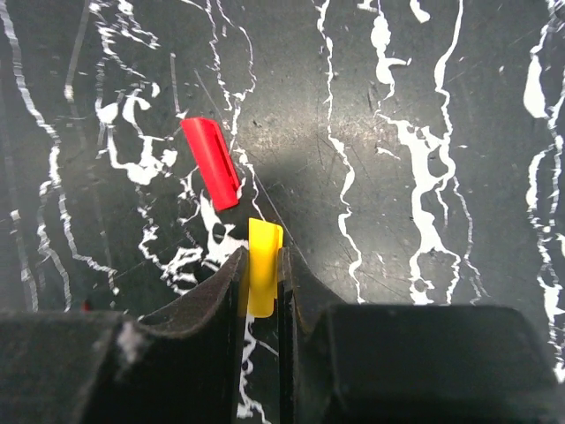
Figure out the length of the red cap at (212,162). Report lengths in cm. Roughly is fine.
4cm
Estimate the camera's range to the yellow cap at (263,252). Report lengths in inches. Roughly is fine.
6in
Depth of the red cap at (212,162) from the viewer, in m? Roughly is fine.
0.15m
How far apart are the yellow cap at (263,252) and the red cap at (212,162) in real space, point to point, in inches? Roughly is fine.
2in
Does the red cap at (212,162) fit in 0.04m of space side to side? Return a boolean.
true
